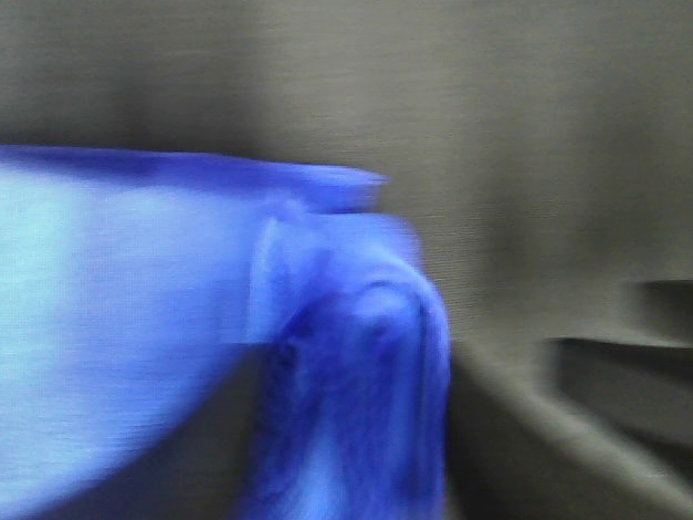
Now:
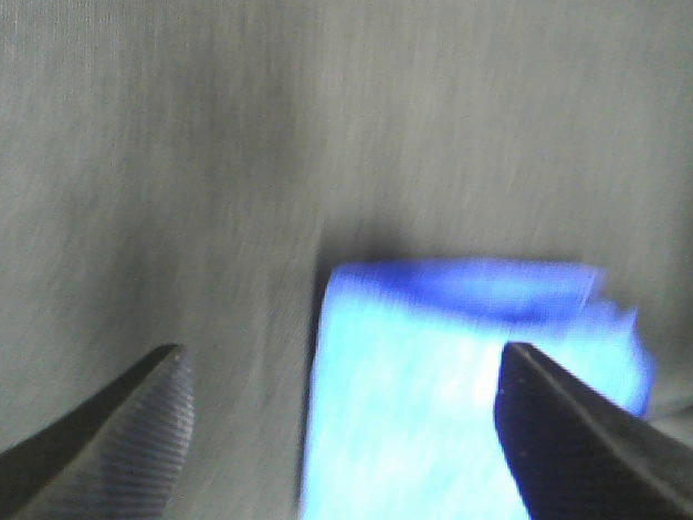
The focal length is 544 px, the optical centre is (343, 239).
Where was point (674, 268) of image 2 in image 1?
[449, 210]
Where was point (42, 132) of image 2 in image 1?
out of view
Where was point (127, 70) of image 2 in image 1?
out of view
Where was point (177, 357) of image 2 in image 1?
on the gripper
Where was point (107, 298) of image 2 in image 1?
out of view
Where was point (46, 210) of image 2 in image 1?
out of view
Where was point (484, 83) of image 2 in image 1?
out of view
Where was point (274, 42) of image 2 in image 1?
out of view
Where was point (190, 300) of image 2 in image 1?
out of view
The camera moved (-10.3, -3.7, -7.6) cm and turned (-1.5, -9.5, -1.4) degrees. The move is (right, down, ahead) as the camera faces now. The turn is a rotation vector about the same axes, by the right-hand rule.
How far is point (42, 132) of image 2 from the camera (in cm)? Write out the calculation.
Same point in image 1: out of view, so can't triangulate
Estimated depth: about 22.0 cm
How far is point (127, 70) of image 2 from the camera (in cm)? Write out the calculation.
Same point in image 1: out of view, so can't triangulate
Estimated depth: about 22.8 cm
